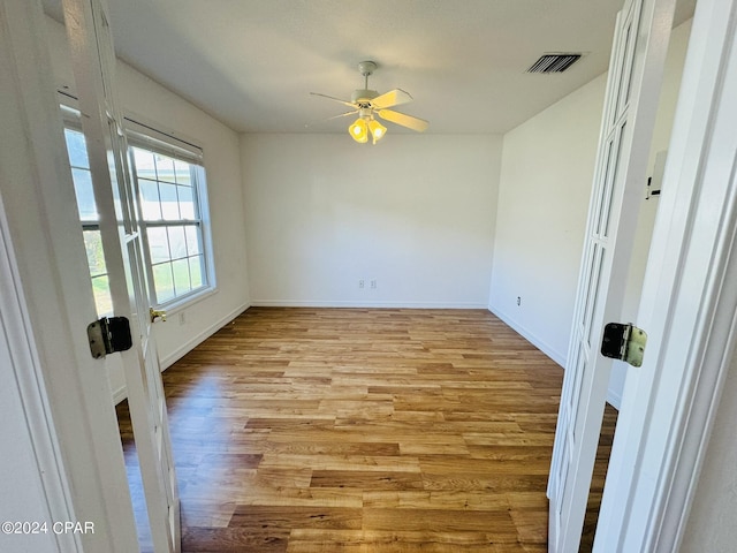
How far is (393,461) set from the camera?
65.0 inches

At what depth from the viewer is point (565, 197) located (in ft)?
8.95

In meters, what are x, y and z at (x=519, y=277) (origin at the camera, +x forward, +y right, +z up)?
(3.59, 1.86, -0.01)

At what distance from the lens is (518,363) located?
9.25ft

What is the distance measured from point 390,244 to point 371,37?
2733 mm

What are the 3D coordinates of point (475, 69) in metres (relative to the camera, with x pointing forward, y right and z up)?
(2.22, 0.81, 1.57)

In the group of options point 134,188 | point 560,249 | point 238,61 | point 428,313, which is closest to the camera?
point 134,188

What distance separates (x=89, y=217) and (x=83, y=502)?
1.87 m

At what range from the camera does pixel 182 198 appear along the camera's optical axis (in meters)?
3.07

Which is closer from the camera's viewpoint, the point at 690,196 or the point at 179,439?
the point at 690,196

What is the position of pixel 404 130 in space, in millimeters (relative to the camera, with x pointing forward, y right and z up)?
(3836, 475, 1909)

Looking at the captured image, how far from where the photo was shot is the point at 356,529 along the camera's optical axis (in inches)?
50.8

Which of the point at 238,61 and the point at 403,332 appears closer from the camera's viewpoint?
the point at 238,61

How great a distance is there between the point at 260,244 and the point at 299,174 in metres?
1.18

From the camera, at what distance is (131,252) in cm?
89

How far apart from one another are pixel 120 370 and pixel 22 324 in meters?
2.10

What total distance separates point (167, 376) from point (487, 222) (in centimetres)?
418

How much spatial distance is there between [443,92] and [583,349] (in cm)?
252

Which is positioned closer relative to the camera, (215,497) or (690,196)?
(690,196)

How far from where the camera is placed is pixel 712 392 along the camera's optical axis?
0.51 m

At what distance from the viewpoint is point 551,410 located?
2123mm

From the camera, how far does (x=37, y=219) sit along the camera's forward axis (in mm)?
521

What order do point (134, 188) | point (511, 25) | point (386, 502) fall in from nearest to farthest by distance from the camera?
point (134, 188)
point (386, 502)
point (511, 25)
